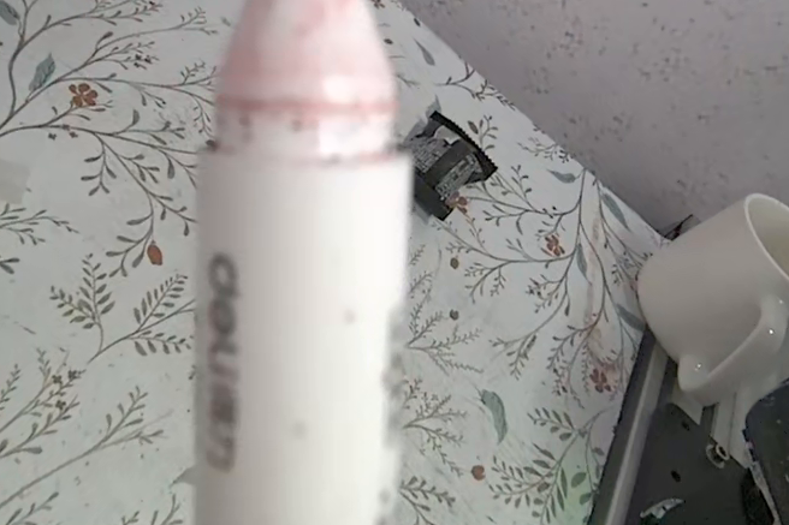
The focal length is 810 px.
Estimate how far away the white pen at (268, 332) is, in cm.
5.4
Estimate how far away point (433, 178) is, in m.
0.479
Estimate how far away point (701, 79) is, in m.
0.590
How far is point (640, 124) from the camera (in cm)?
62.5
